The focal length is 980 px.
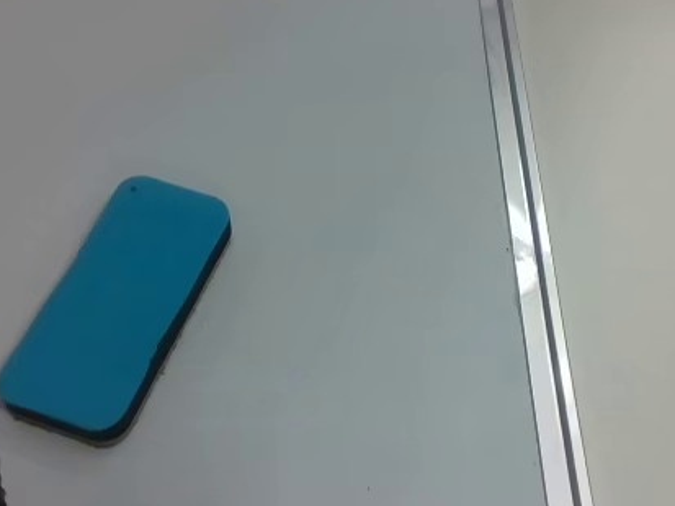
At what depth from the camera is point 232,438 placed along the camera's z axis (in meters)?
0.368

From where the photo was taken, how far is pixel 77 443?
14.42 inches

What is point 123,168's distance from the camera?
44.8 cm

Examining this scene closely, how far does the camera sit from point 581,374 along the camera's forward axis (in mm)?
389

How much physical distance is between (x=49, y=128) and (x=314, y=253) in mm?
141

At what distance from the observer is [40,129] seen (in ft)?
1.512

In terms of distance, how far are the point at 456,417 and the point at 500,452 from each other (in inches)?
0.84

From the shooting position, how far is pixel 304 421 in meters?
0.373

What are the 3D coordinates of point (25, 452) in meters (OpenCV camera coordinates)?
(-0.111, 0.072, 0.364)

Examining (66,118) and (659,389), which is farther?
(66,118)

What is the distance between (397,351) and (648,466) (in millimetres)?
104

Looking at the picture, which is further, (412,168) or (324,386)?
(412,168)

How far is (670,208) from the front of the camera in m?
0.444

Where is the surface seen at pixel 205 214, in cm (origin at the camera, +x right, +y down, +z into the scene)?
(-5.5, -1.6, 41.1)

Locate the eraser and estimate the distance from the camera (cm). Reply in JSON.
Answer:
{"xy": [116, 307], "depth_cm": 38.2}

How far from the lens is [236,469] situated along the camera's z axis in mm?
361

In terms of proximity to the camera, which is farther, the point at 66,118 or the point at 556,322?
the point at 66,118

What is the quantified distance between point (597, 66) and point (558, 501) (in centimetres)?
24.3
